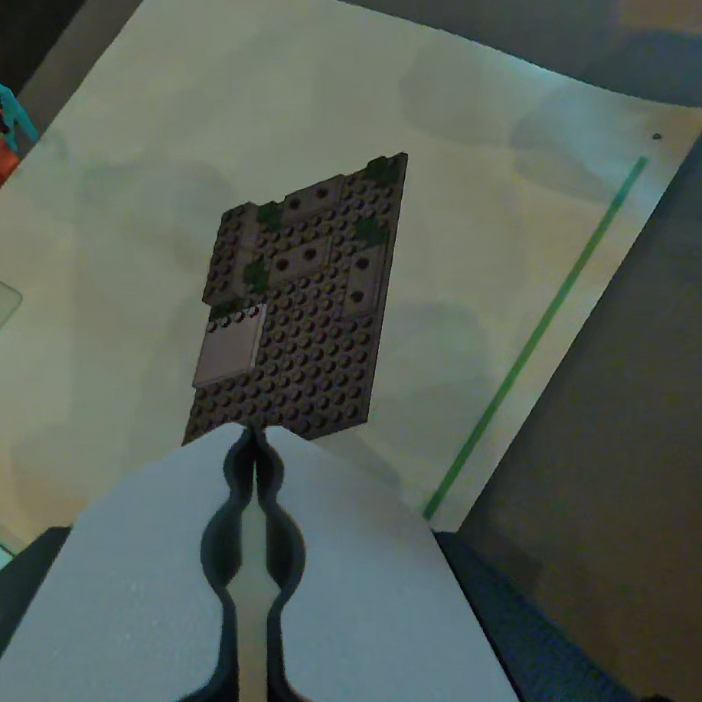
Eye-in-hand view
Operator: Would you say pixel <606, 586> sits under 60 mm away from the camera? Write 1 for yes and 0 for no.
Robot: 0
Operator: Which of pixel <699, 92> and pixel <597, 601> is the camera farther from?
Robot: Pixel <699, 92>
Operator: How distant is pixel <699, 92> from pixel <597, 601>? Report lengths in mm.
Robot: 144 mm
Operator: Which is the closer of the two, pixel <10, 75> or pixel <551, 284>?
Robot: Pixel <551, 284>
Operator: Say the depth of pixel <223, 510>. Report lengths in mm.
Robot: 94 mm
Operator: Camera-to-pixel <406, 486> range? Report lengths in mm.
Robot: 156 mm
